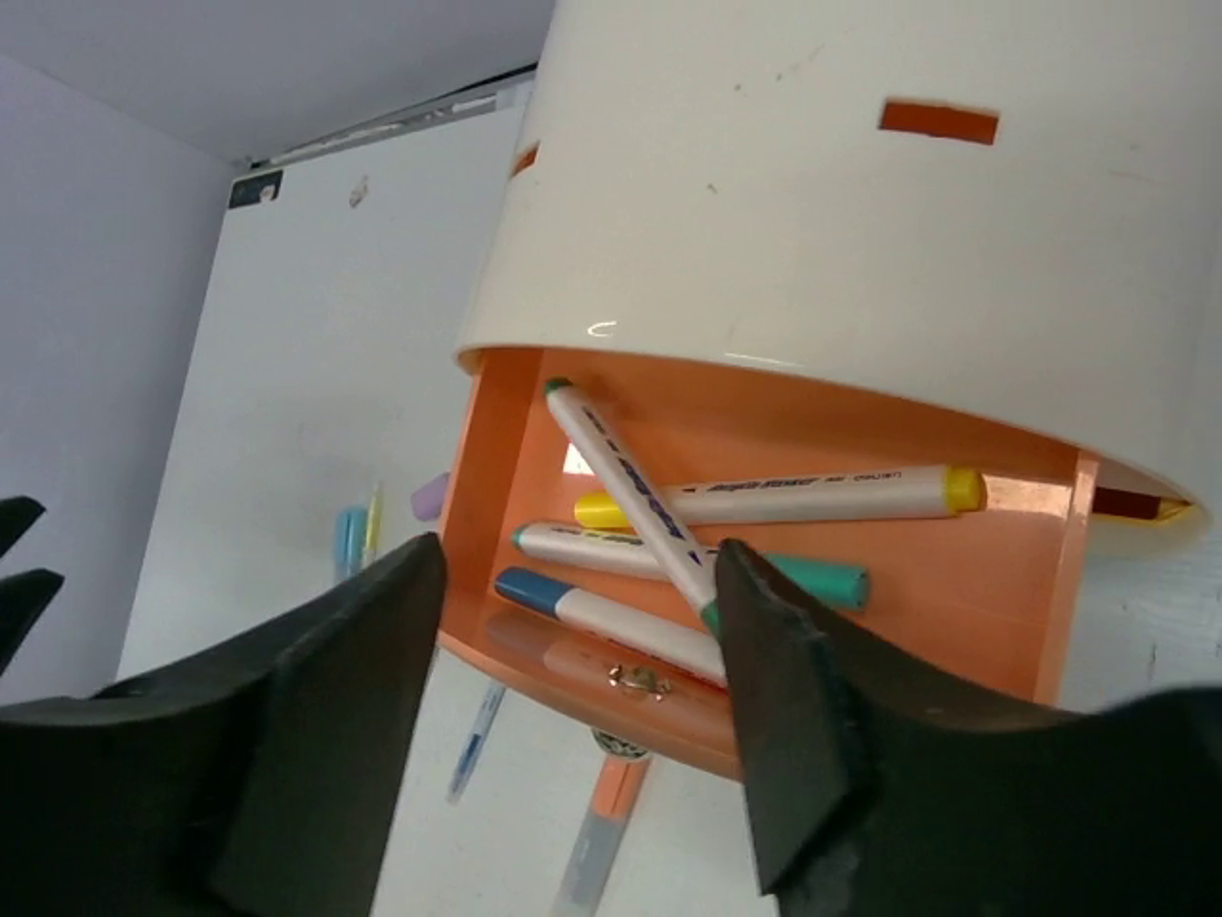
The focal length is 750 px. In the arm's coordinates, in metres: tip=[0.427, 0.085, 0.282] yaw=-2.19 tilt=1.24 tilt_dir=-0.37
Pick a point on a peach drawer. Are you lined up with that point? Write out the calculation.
Peach drawer: at (974, 593)
Going straight down, the gripper lands at: (707, 580)
Error right in the picture ≈ 0.057 m
Error up in the picture ≈ -0.004 m
Picture right, in the arm's axes = (cos(yaw), sin(yaw)) = (cos(-2.19), sin(-2.19)) = (-0.580, -0.814)
Picture up, in the arm's axes = (-sin(yaw), cos(yaw)) = (0.814, -0.580)
Move = error right × picture right + error up × picture up = 0.057 × (-0.580, -0.814) + (-0.004) × (0.814, -0.580) = (-0.036, -0.044) m
Target = tip + move = (0.427, 0.085) + (-0.036, -0.044) = (0.391, 0.041) m
Distance to move = √((-0.036)² + (-0.044)²) = 0.057 m
Lined up (within 0.02 m)? 0.057 ≥ 0.02, so no
